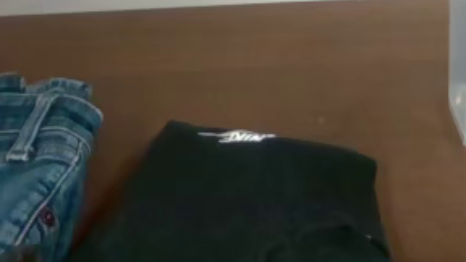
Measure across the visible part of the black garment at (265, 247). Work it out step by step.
Physical span ≈ 16.7 cm
Endpoints: (76, 249), (385, 246)
Span in pixels = sqrt((385 - 76)^2 + (249 - 246)^2) = 309 px
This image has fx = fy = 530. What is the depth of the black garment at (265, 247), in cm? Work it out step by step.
Depth = focal length * physical span / span in pixels = 530 * 16.7 / 309 = 28.6 cm
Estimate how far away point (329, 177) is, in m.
0.328
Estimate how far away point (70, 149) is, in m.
0.333
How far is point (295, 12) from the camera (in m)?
0.618
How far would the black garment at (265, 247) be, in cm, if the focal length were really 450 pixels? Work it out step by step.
Depth = focal length * physical span / span in pixels = 450 * 16.7 / 309 = 24.3 cm
